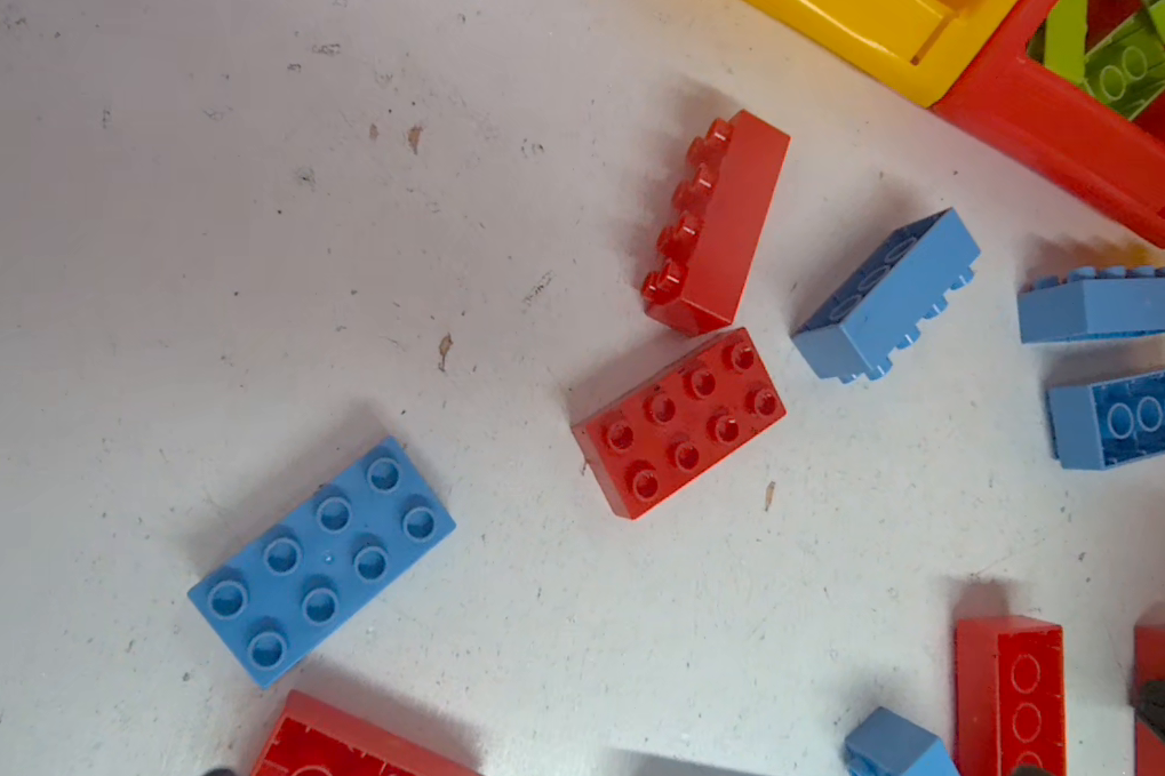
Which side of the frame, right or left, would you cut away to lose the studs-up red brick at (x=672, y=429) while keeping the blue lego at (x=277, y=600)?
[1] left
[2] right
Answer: 2
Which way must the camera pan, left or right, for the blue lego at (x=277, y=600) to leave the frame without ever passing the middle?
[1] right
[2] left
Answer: 1
